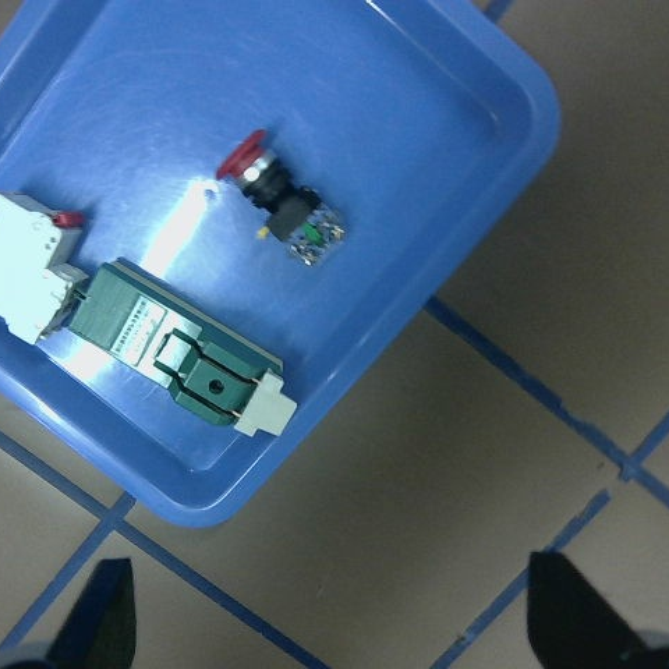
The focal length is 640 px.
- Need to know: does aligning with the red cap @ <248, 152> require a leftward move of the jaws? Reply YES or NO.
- YES
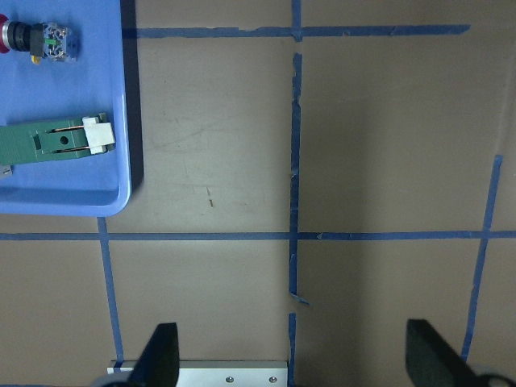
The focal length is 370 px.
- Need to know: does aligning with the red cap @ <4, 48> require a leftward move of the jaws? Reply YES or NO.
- YES
